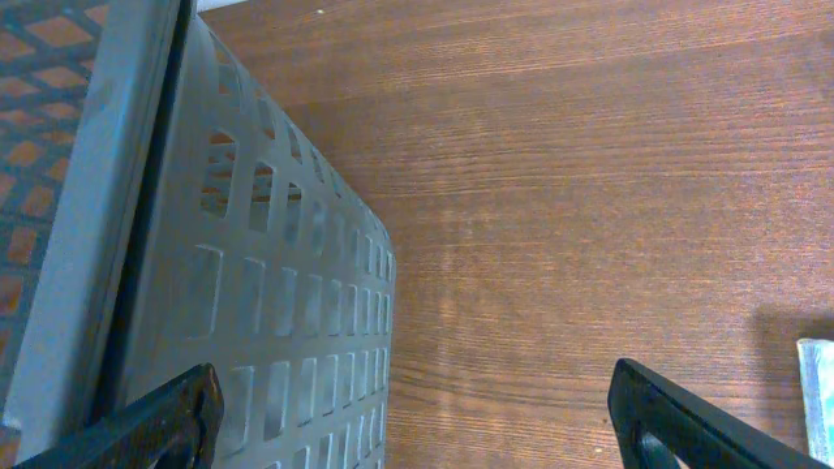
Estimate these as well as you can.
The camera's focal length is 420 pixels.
In this wrist-cam shot, is the grey slotted basket seen at (265, 301) on the left or the right side of the fingers?

left

How far ahead, along the approach direction, is the grey slotted basket seen at (265, 301) from the gripper fingers? Use centimetres.

5.8 cm

